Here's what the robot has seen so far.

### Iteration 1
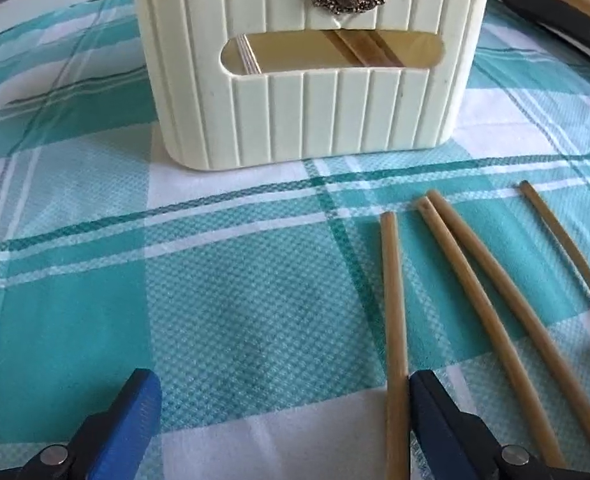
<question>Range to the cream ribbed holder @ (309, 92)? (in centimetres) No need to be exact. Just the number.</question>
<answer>15</answer>
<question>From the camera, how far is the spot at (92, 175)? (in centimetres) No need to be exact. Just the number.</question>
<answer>17</answer>
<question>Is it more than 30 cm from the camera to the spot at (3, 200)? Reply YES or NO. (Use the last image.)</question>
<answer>NO</answer>

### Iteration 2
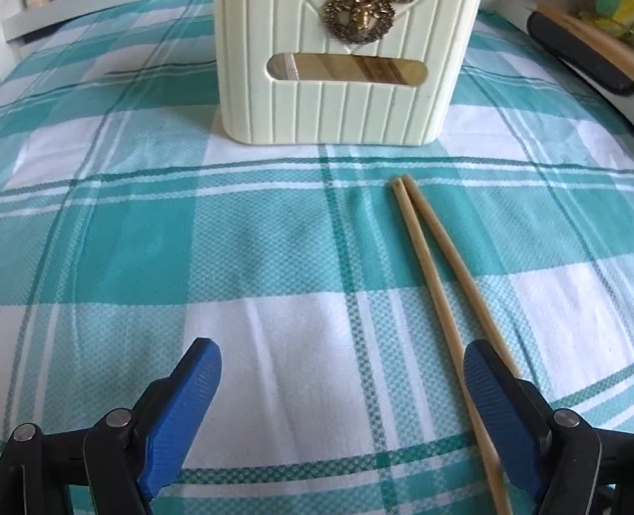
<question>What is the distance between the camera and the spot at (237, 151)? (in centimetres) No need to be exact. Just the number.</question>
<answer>22</answer>
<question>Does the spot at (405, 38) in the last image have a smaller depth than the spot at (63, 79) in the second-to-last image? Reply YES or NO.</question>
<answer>YES</answer>
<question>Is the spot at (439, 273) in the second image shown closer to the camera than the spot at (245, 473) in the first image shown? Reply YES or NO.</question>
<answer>NO</answer>

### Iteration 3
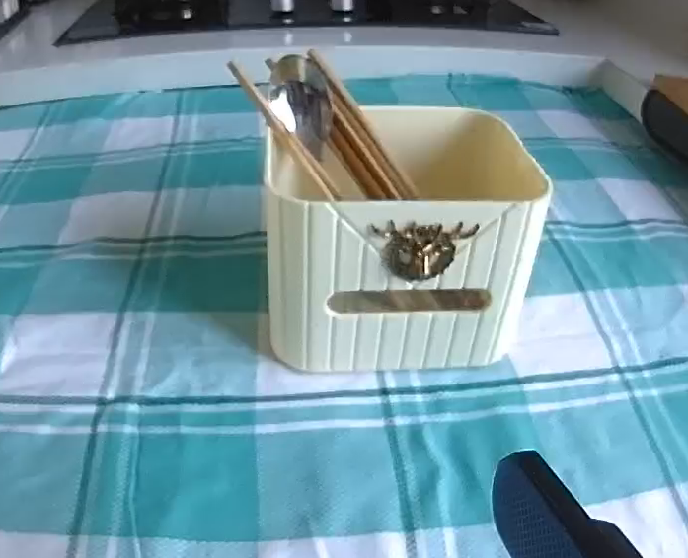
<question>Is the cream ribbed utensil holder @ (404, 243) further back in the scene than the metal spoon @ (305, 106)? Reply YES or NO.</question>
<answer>NO</answer>
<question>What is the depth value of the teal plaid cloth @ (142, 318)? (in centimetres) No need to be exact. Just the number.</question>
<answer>38</answer>
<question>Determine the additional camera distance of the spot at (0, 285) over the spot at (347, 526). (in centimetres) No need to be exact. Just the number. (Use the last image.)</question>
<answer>12</answer>
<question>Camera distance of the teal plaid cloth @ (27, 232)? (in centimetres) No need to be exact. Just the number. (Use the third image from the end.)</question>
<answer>15</answer>
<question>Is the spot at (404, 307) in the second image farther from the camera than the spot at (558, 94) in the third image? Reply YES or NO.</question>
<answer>NO</answer>
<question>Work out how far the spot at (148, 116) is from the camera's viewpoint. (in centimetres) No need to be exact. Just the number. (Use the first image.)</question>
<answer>21</answer>
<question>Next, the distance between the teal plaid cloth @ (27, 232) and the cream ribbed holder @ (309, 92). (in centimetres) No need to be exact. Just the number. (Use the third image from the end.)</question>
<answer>14</answer>
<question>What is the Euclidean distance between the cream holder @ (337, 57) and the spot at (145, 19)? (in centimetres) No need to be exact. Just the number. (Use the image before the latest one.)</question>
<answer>40</answer>
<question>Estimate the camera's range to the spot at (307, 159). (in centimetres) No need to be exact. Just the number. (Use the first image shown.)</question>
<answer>18</answer>
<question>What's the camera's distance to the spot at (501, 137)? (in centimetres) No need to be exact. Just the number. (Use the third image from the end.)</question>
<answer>20</answer>
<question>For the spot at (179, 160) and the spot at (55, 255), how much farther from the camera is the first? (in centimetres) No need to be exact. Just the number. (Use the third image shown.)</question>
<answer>12</answer>
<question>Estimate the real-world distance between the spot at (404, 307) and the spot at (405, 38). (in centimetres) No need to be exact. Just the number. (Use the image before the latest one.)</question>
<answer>14</answer>
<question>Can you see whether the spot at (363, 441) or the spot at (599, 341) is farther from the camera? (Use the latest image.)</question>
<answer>spot at (599, 341)</answer>
